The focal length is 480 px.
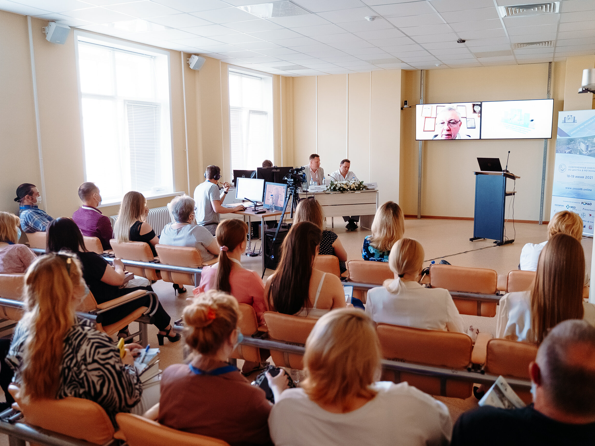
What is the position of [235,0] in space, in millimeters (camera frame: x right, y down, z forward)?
(-637, -2282, 4881)

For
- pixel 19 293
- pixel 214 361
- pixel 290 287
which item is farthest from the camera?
pixel 19 293

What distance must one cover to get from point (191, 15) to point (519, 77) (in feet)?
22.2

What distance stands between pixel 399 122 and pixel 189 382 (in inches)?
357

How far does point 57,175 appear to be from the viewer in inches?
226

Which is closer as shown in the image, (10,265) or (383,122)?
(10,265)

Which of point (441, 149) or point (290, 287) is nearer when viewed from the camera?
point (290, 287)

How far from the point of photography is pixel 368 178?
10270mm

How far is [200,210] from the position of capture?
626 centimetres

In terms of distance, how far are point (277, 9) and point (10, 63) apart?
2954 mm

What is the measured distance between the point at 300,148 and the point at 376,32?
469 cm

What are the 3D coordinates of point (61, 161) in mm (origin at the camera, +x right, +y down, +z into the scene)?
(-2872, -744, 5780)

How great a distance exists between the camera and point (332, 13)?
543 cm

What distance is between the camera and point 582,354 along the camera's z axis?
106cm

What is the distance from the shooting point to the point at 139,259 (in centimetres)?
416

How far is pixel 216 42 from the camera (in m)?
6.92

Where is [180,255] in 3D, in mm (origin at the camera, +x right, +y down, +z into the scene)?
(-963, 264, 3897)

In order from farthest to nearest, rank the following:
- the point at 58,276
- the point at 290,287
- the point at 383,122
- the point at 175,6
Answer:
the point at 383,122 > the point at 175,6 > the point at 290,287 > the point at 58,276

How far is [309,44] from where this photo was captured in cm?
711

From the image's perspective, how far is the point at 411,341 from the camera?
2.04 meters

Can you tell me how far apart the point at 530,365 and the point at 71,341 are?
152 cm

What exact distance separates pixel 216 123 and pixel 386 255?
18.1 feet

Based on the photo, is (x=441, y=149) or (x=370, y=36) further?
(x=441, y=149)
